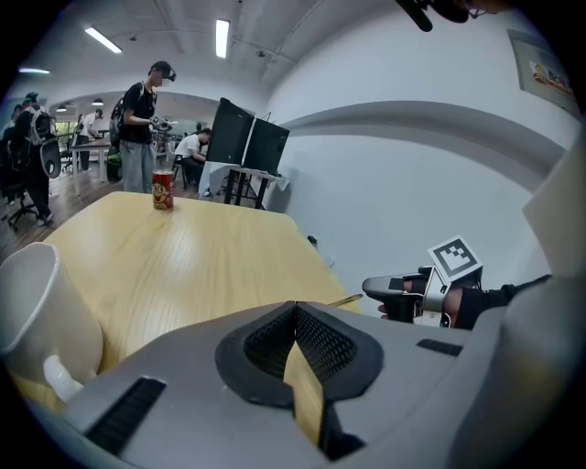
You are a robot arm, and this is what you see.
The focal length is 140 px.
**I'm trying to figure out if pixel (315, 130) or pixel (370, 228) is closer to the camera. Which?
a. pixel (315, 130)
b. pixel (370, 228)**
b

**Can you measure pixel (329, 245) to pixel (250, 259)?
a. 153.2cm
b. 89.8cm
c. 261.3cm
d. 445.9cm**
b

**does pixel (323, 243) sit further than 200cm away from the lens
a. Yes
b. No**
b

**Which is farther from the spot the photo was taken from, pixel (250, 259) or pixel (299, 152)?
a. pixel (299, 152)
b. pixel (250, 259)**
a

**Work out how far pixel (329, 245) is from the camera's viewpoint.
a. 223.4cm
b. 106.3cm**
b

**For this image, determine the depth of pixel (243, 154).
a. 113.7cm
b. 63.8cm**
a

